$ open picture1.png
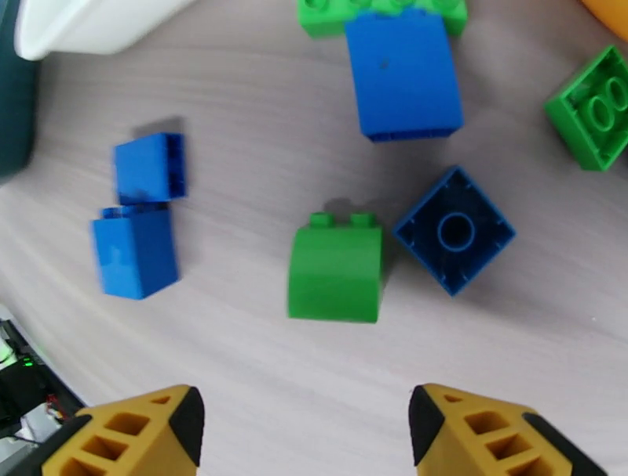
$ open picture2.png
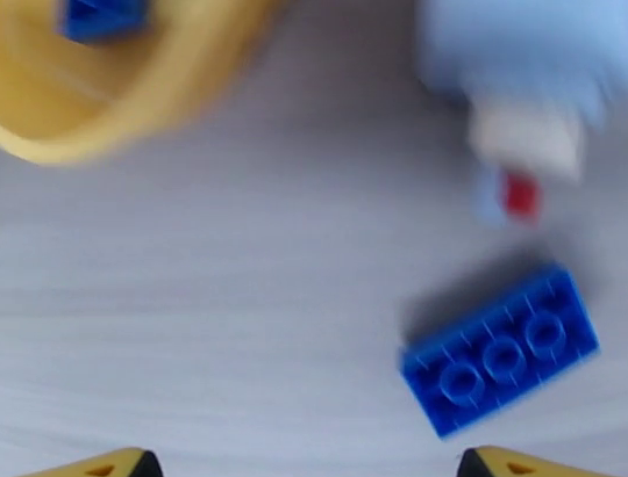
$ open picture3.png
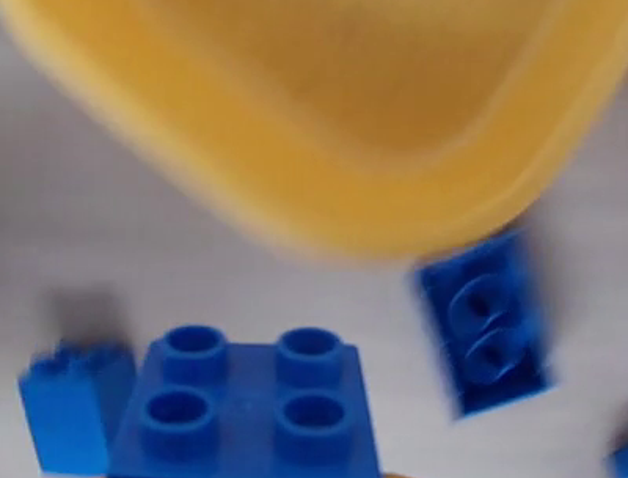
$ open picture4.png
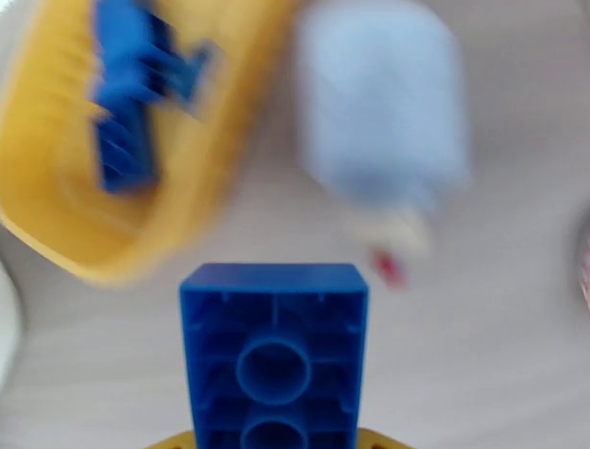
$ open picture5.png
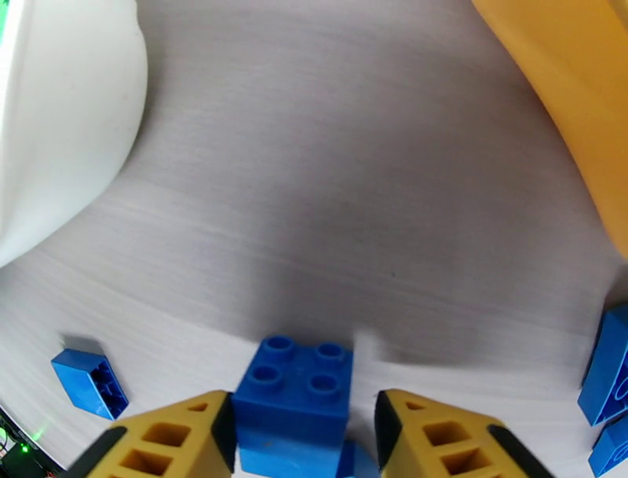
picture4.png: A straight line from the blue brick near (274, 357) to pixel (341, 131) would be 3.1 inches long.
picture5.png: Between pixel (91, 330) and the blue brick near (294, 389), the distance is 4.3 inches.
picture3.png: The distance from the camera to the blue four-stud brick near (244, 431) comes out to 2.9 inches.
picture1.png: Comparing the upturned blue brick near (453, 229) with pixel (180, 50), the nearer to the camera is the upturned blue brick near (453, 229).
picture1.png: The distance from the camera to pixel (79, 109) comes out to 6.4 inches.
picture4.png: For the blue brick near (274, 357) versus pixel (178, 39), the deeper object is pixel (178, 39).
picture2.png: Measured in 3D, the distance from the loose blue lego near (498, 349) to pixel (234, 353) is 3.9 inches.
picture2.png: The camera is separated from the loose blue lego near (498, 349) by 5.9 inches.
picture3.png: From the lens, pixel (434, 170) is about 7.4 inches away.
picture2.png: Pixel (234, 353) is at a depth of 7.3 inches.
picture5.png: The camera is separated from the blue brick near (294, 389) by 3.2 inches.
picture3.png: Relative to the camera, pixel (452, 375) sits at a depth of 7.3 inches.
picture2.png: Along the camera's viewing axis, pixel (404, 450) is 7.0 inches out.
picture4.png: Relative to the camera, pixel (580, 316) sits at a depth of 6.5 inches.
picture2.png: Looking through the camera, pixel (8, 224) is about 7.8 inches away.
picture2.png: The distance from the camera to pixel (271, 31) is 6.5 inches.
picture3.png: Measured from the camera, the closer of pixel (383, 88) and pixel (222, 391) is pixel (222, 391).
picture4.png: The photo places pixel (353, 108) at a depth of 4.6 inches.
